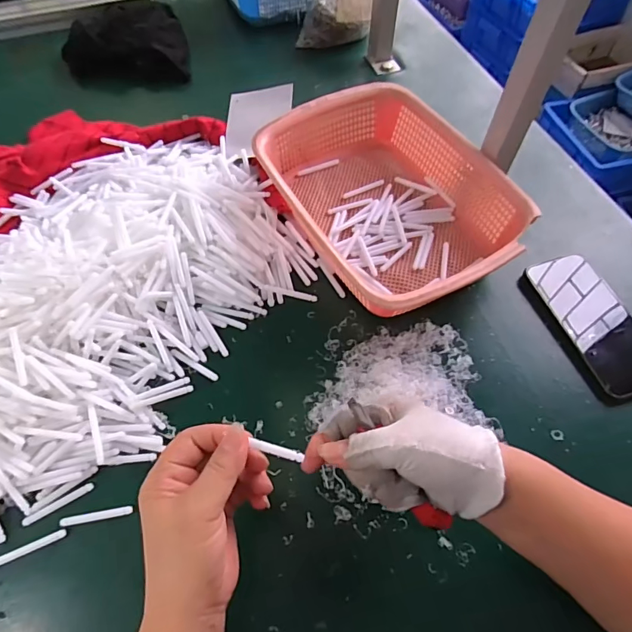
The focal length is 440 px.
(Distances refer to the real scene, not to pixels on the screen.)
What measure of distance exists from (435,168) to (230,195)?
253 millimetres

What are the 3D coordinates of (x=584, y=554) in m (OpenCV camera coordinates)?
(0.175, 0.156, 0.285)

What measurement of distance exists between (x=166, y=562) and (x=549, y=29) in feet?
1.672

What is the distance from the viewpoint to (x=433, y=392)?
0.411m

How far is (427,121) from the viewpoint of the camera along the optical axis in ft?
1.722

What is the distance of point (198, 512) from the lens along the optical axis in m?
0.276

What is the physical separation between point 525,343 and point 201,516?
354 mm

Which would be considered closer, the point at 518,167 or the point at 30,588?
the point at 30,588

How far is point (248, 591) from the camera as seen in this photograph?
0.346 metres

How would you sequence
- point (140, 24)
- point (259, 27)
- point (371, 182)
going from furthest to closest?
point (259, 27)
point (140, 24)
point (371, 182)

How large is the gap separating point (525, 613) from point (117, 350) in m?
0.420

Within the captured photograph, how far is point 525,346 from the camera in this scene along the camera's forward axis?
45.3 centimetres

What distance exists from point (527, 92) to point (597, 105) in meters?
1.084

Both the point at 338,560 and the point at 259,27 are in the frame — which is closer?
the point at 338,560

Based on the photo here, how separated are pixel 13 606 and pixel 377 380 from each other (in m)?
0.348

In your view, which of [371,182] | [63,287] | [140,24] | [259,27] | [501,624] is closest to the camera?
[501,624]

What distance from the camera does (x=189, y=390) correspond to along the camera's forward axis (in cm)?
43.0

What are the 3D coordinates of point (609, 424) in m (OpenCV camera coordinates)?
(0.274, 0.102, 0.409)

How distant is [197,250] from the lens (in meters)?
0.480

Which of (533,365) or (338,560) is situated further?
(533,365)

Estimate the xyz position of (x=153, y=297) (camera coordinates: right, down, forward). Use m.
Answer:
(-0.170, -0.019, 0.458)

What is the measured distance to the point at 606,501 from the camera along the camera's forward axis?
0.975ft

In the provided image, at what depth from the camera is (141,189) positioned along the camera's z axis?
51.4 centimetres
